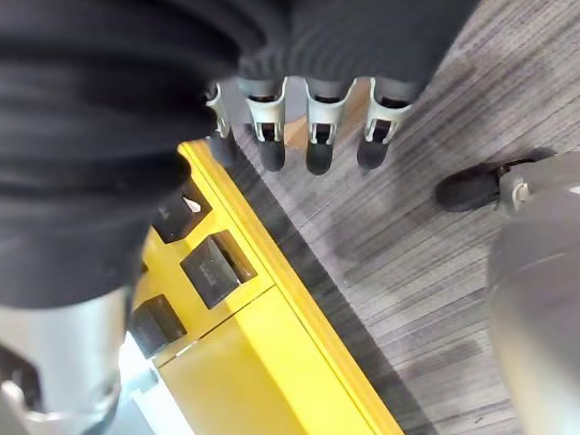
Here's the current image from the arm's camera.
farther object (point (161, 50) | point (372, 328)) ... point (372, 328)
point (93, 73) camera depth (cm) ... 4
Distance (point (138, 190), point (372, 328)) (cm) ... 78
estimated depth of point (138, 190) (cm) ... 6
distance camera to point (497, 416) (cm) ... 67
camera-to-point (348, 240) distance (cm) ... 74
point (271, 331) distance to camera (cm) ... 63
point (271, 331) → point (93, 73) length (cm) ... 63
